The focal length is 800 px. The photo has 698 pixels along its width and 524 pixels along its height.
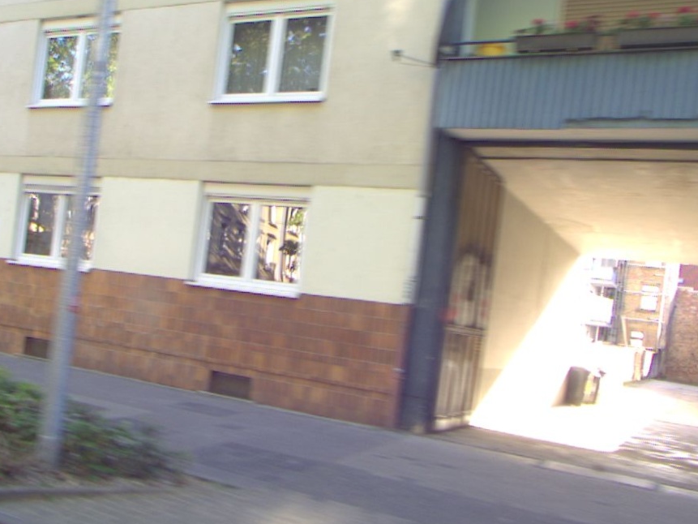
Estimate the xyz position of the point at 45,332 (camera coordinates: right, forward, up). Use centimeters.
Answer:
(-530, 1343, -117)

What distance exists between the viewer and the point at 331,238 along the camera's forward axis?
11527 mm

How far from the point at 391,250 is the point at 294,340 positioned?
1869 millimetres

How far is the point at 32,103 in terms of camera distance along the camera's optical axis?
14.2 metres

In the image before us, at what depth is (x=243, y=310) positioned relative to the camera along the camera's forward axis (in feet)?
39.0

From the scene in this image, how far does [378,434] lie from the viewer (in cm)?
1039

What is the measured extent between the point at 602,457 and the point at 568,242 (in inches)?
339

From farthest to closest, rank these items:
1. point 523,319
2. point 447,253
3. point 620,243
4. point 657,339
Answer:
point 657,339
point 620,243
point 523,319
point 447,253

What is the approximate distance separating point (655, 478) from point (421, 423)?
2794 millimetres

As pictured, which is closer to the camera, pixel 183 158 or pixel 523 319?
pixel 183 158

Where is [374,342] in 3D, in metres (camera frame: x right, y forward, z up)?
(0.33, 11.04, -1.07)

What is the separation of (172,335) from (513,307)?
20.3 feet

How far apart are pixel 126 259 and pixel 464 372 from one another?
567cm

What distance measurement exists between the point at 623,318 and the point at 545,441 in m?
55.5

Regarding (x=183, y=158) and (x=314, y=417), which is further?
(x=183, y=158)

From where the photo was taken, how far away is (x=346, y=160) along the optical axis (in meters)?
11.6

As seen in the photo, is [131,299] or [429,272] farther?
[131,299]

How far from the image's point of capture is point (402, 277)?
11061 millimetres

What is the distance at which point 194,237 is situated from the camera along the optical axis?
12.4 metres

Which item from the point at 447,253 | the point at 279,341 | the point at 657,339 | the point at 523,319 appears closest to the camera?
the point at 447,253

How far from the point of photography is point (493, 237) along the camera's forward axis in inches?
494

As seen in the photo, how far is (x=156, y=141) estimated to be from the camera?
42.3 feet

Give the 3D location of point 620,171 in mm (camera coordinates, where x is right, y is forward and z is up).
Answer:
(3622, 11554, 1160)
